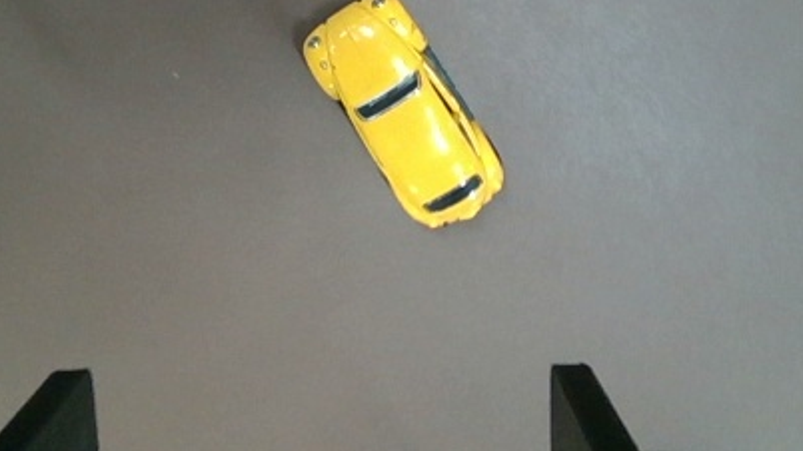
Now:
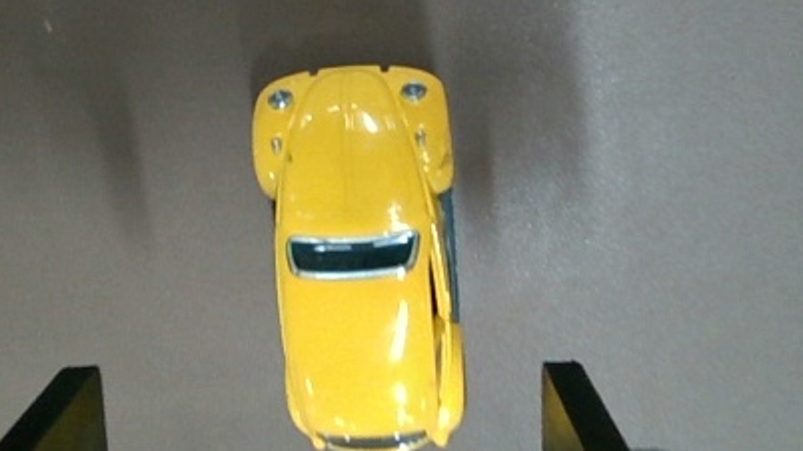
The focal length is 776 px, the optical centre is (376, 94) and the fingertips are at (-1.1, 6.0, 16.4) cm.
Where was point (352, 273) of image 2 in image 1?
[393, 105]
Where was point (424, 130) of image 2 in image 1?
[393, 17]
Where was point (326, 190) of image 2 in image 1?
[360, 73]
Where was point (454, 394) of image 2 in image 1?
[488, 152]
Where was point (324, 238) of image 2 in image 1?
[371, 98]
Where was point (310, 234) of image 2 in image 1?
[363, 100]
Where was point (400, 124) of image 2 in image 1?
[381, 22]
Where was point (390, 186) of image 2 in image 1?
[390, 52]
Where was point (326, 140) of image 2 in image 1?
[348, 50]
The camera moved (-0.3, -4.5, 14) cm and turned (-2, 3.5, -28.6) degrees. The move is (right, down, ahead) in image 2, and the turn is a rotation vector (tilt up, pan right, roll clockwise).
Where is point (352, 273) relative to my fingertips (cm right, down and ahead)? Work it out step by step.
Same point in image 1: (393, 105)
Lens distortion: small
Without the rotation = (393, 105) rotated by (2, -3.5, 28.6) degrees = (347, 74)
Shift in y = 74 - 273 = -199 px
Pixels from centre = 74 - 94 = -20 px
Depth = (focal length * move down - pixels from centre * move ahead) / shift = (776 * (-4.5) - (-20) * 14) / (-199) = (-3492 - (-280)) / (-199) = -3212 / (-199) = 16.1 cm
Right of the camera = (x - centre x) * depth / focal length = (352 - 376) * 16.1 / 776 = -0.5 cm
Down from the camera = (y - centre y) * depth / focal length = (273 - 94) * 16.1 / 776 = 3.7 cm
Offset = (right, down, depth) - fingertips = (-0.5, 3.7, 16.1) - (-1.1, 6.0, 16.4) = (0.6, -2.3, -0.3) cm
Between the fingers? no
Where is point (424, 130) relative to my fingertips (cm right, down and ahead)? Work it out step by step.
Same point in image 1: (393, 17)
Lens distortion: small
Without the rotation = (393, 17) rotated by (2, -3.5, 28.6) degrees = (389, -3)
Shift in y = -3 - 130 = -133 px
Pixels from centre = -3 - 94 = -97 px
Depth = (focal length * move down - pixels from centre * move ahead) / shift = (776 * (-4.5) - (-97) * 14) / (-133) = (-3492 - (-1358)) / (-133) = -2134 / (-133) = 16.0 cm
Right of the camera = (x - centre x) * depth / focal length = (424 - 376) * 16.0 / 776 = 1.0 cm
Down from the camera = (y - centre y) * depth / focal length = (130 - 94) * 16.0 / 776 = 0.7 cm
Offset = (right, down, depth) - fingertips = (1.0, 0.7, 16.0) - (-1.1, 6.0, 16.4) = (2.1, -5.3, -0.4) cm
Between the fingers? no
